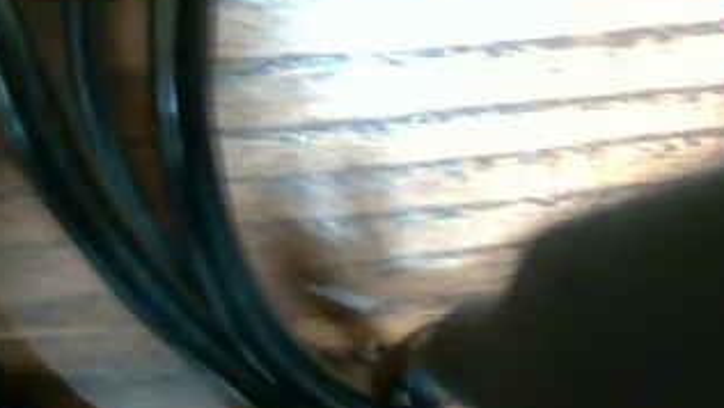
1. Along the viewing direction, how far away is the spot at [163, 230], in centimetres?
Estimated at 7.6 centimetres.
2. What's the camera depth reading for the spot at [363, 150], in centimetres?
8.0 centimetres from the camera.
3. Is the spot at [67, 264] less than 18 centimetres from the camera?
yes
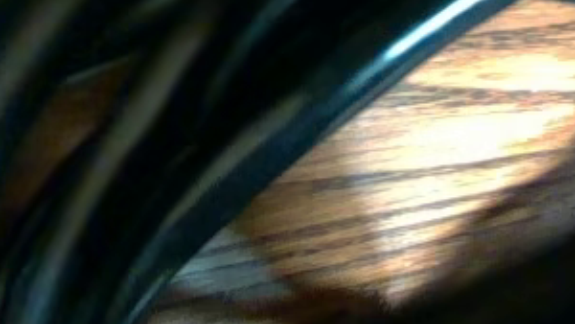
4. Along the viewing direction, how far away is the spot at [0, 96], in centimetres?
Estimated at 5.3 centimetres.
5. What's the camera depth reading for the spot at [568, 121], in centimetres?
8.3 centimetres from the camera.
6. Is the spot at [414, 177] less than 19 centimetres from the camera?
yes
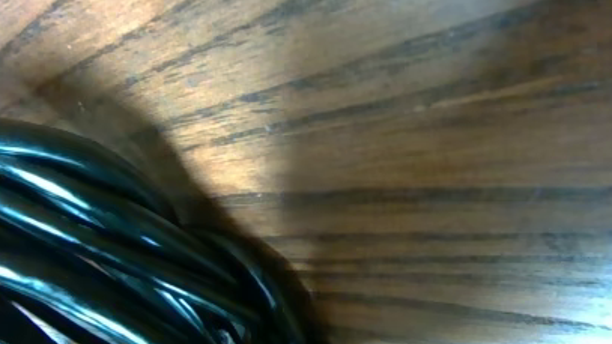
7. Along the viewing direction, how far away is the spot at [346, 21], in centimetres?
Estimated at 5.5 centimetres.
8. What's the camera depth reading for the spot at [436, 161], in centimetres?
6.1 centimetres from the camera.
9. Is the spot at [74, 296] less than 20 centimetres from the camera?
yes
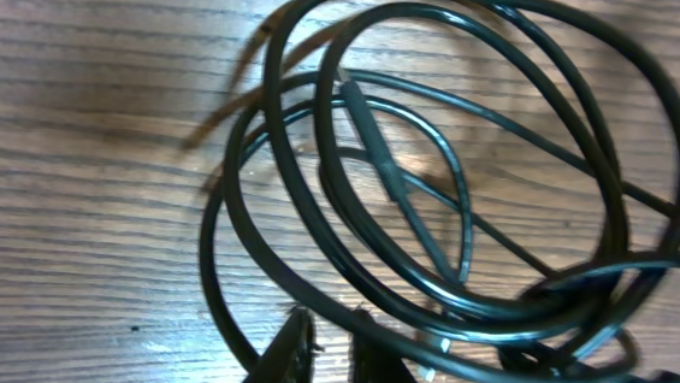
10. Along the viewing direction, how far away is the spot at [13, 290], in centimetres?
Estimated at 12.3 centimetres.
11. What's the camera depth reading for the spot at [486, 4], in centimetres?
15.0 centimetres from the camera.
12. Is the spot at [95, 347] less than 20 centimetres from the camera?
yes
